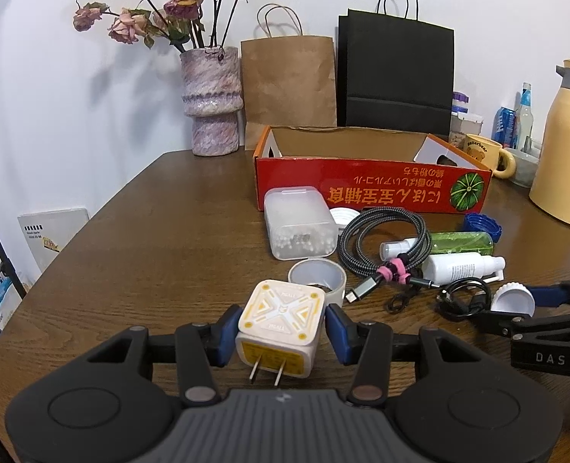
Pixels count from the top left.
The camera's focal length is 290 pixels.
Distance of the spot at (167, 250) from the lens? Maybe 11.8in.
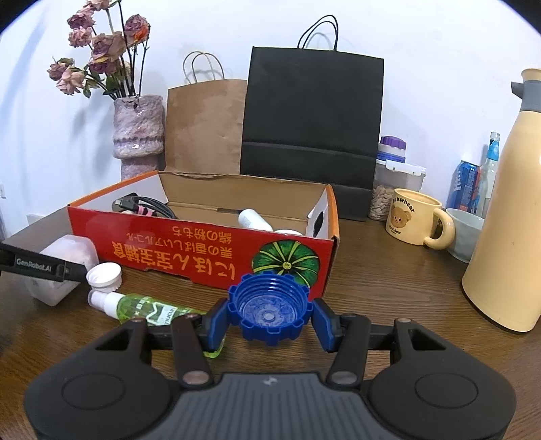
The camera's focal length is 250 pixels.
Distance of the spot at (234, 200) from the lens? Maybe 17.8in.
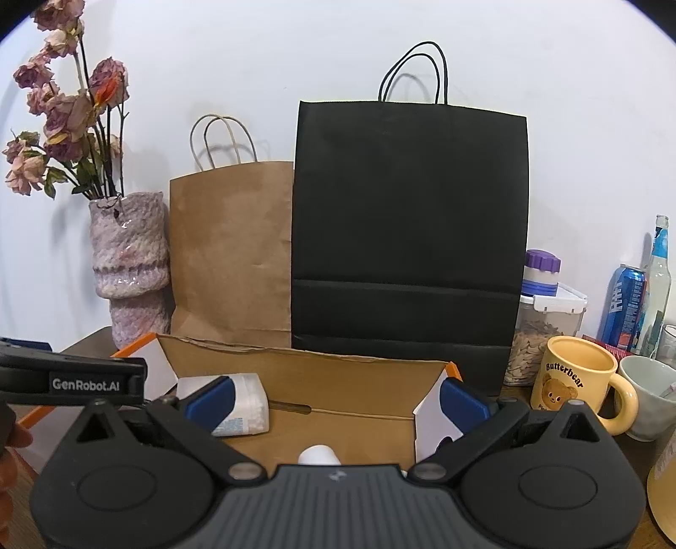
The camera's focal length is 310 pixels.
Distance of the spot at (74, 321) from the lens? Maybe 22.9in.
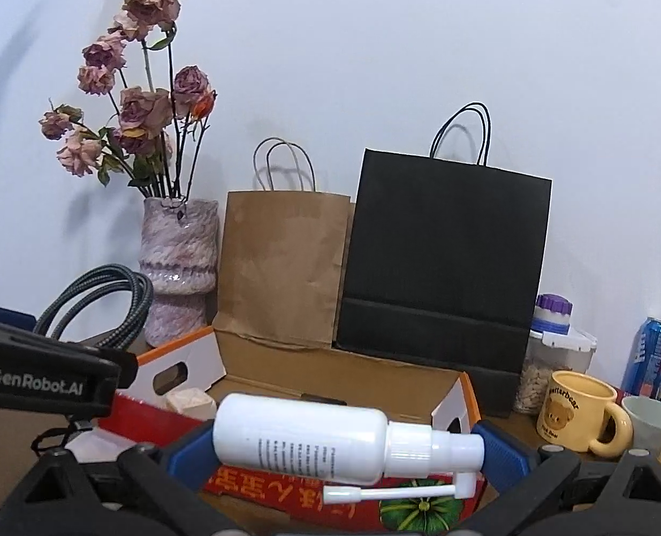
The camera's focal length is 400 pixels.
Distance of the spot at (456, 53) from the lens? Maybe 22.9in.
